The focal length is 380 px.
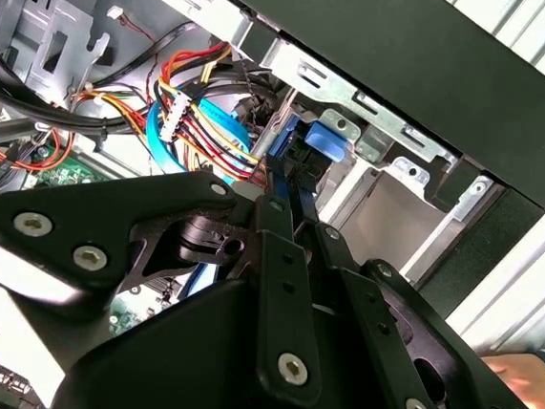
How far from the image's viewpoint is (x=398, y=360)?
78mm

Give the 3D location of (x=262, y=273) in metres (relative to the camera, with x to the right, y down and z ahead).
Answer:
(-0.002, 0.015, 0.082)

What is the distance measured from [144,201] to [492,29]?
1.011 ft

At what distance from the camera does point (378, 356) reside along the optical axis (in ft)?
0.25

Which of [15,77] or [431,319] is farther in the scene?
[15,77]

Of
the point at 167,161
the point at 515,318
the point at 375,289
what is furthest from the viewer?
the point at 515,318

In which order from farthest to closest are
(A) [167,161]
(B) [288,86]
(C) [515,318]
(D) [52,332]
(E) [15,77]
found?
(C) [515,318], (B) [288,86], (E) [15,77], (A) [167,161], (D) [52,332]

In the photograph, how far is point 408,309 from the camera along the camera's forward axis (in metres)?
0.11

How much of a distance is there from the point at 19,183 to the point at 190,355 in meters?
0.32

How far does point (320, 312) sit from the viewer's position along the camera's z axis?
91 mm

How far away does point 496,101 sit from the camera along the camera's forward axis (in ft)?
0.45

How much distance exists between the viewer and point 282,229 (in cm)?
10.8

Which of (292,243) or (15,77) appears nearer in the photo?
(292,243)

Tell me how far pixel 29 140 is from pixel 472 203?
306 millimetres

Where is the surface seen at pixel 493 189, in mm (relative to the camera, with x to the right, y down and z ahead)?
(87, -6, 150)

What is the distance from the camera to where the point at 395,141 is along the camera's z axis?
16.3 cm

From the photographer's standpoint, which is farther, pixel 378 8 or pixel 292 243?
pixel 378 8

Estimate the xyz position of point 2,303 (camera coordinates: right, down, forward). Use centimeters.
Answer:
(-4.8, 1.8, 6.4)

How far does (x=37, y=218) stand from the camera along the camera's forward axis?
6.9 centimetres

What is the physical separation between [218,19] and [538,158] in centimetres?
12.7

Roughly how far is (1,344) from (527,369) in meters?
0.43

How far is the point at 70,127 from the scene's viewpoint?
0.24m

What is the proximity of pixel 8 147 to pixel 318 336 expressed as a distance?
285 mm
